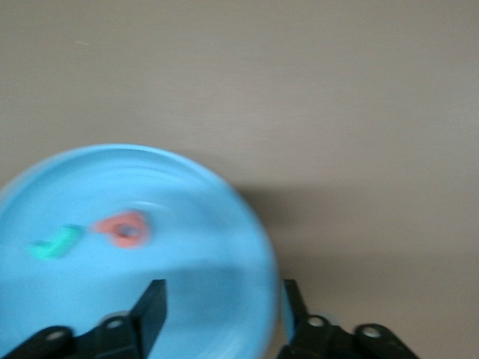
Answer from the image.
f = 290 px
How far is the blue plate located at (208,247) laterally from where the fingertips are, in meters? 0.013 to the left
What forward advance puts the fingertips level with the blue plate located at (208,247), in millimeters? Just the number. 42
